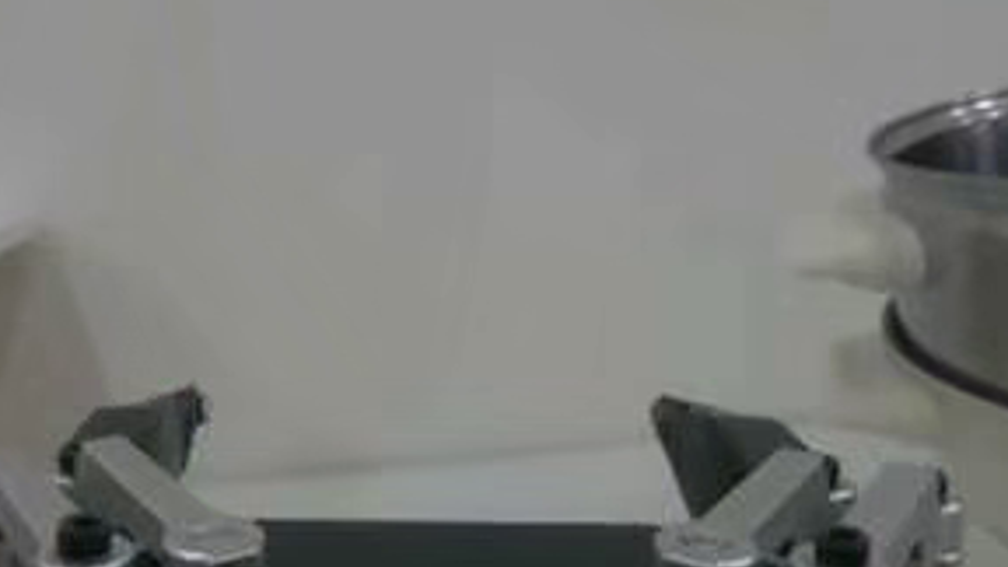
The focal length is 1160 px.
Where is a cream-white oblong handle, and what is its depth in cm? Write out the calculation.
Location: (852, 243)
Opposite edges: (793, 224), (923, 254)
Size in pixels = √((923 − 793)² + (254 − 224)²) = 133 px
Real size ≈ 4.8 cm
Distance from the camera = focal length × real size / size in pixels = 1160 × 4.8 / 133 = 41.9 cm
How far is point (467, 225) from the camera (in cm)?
76.9
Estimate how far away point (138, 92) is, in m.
0.807
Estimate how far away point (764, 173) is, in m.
0.726
